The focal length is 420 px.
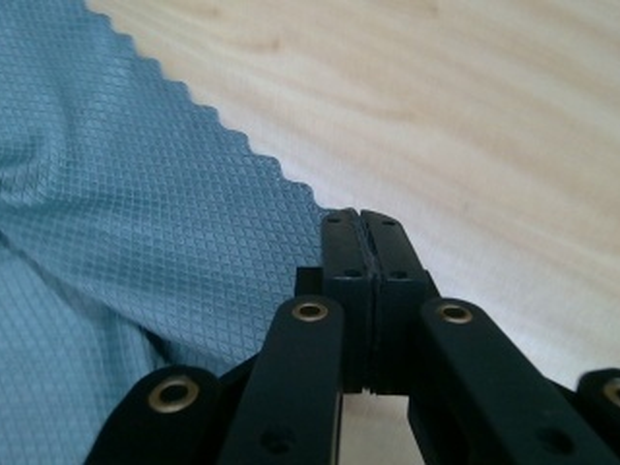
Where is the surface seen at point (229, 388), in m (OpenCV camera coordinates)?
(-0.012, 0.023, 0.063)

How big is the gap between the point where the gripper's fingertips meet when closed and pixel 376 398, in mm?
45

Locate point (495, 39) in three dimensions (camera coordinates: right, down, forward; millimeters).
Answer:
(84, -87, 187)

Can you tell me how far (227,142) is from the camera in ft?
0.499

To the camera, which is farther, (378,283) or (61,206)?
(61,206)

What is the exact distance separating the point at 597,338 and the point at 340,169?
10.3cm

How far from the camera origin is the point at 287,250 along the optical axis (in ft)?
0.411

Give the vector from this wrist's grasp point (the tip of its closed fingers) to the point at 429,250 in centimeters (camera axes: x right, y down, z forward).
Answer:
(2.9, 0.0, 3.2)

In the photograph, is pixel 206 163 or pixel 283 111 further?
pixel 283 111

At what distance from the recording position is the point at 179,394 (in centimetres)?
6.1

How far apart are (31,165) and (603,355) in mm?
194

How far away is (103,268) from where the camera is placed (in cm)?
11.9

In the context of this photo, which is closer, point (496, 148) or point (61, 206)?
point (61, 206)

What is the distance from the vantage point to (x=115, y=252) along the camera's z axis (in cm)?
12.3

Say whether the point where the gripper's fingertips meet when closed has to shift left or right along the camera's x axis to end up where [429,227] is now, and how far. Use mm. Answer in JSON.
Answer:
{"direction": "right", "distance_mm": 30}

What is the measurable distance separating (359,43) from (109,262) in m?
0.135

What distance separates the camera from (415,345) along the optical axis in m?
0.075

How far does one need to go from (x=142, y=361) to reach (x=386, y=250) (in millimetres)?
68

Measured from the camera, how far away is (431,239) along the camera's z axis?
0.146 metres

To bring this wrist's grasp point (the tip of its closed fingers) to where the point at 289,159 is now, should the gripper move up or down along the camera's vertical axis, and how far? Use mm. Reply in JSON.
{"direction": "up", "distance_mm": 33}

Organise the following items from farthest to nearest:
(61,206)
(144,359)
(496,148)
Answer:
(496,148) > (61,206) > (144,359)

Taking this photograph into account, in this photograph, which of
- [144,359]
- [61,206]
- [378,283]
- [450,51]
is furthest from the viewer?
[450,51]

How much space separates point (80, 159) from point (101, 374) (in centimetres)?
6.9

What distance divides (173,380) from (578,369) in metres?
0.126

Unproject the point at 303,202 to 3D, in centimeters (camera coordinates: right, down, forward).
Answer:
(-0.2, -1.0, 13.6)

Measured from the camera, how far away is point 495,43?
7.31 inches

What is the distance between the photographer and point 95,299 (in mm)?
116
